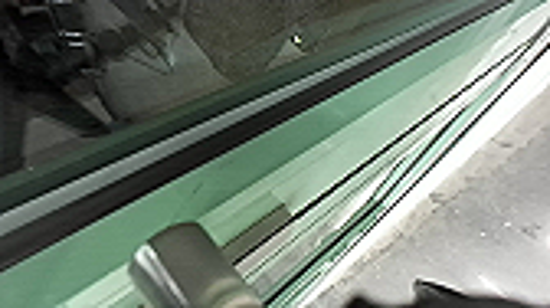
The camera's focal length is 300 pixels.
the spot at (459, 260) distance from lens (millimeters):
1006
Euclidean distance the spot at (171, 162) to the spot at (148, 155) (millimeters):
11
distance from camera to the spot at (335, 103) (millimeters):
181
